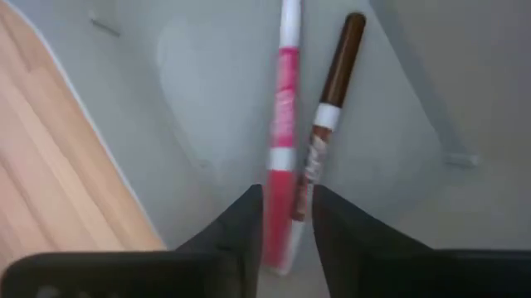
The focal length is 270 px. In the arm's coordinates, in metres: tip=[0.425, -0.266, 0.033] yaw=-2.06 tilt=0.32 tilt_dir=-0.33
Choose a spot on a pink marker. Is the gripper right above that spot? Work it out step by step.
Pink marker: pixel (281, 166)
Going straight down, the gripper lands at: (287, 187)
Gap right in the image ≈ -0.003 m
Gap up in the image ≈ 0.010 m
Image right, in the arm's axes = (cos(yaw), sin(yaw)) = (cos(-2.06), sin(-2.06)) = (-0.470, -0.883)
Image up, in the arm's axes = (-sin(yaw), cos(yaw)) = (0.883, -0.470)
Move = gap right × image right + gap up × image up = -0.003 × (-0.470, -0.883) + 0.010 × (0.883, -0.470) = (0.010, -0.002) m
Target = tip + move = (0.425, -0.266) + (0.010, -0.002) = (0.435, -0.268) m
Distance to move = √(0.010² + (-0.002)²) = 0.010 m
Lined up (within 0.02 m)? 0.010 < 0.02, so yes
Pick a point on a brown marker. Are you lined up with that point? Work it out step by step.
Brown marker: pixel (328, 108)
Going straight down, the gripper lands at: (287, 187)
Gap right in the image ≈ 0.020 m
Gap up in the image ≈ 0.038 m
Image right, in the arm's axes = (cos(yaw), sin(yaw)) = (cos(-2.06), sin(-2.06)) = (-0.470, -0.883)
Image up, in the arm's axes = (-sin(yaw), cos(yaw)) = (0.883, -0.470)
Move = gap right × image right + gap up × image up = 0.020 × (-0.470, -0.883) + 0.038 × (0.883, -0.470) = (0.024, -0.036) m
Target = tip + move = (0.425, -0.266) + (0.024, -0.036) = (0.449, -0.302) m
Distance to move = √(0.024² + (-0.036)²) = 0.043 m
Lined up (within 0.02 m)? 0.043 ≥ 0.02, so no
